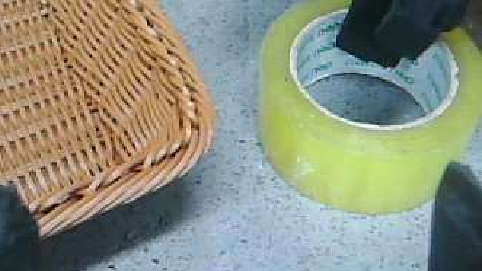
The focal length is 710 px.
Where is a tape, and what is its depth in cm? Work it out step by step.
Pixel: (364, 168)
Edge pixels: (261, 72), (467, 142)
Apparent size = sqrt((467 - 261)^2 + (142 - 72)^2) = 218 px
Actual size: about 10.1 cm
Distance = focal length * actual size / apparent size = 710 * 10.1 / 218 = 32.9 cm
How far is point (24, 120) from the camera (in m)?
0.359
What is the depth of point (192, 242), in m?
0.333
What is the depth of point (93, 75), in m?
0.371
